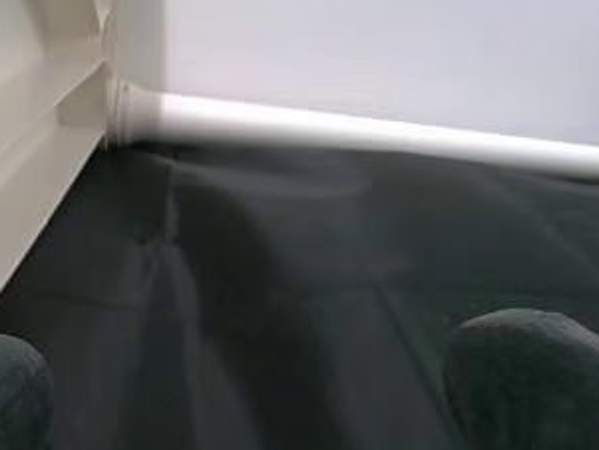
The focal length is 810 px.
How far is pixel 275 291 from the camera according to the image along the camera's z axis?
0.354 meters

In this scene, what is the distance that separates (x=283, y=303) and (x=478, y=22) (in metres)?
0.380

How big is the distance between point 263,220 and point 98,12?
7.50 inches

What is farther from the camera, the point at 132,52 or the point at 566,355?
the point at 132,52

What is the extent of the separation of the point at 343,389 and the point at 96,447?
0.091 m

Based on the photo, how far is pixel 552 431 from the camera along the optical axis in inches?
3.23

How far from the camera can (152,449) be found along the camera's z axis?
231 millimetres

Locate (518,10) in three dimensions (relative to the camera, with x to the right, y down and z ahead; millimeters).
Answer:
(162, -160, 647)

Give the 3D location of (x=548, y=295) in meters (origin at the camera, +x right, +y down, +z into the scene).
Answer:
(0.115, 0.034, 0.396)

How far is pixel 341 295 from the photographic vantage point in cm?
35.9

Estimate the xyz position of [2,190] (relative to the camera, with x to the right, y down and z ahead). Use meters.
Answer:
(-0.156, -0.019, 0.409)

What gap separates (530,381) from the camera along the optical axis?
0.287ft

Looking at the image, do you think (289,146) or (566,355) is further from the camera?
(289,146)

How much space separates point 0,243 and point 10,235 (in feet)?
0.043

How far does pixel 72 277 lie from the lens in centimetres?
33.9

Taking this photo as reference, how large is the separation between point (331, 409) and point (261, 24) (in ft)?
1.350

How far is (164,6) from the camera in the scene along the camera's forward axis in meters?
0.607

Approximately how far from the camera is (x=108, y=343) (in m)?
0.289

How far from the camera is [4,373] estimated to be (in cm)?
8.3
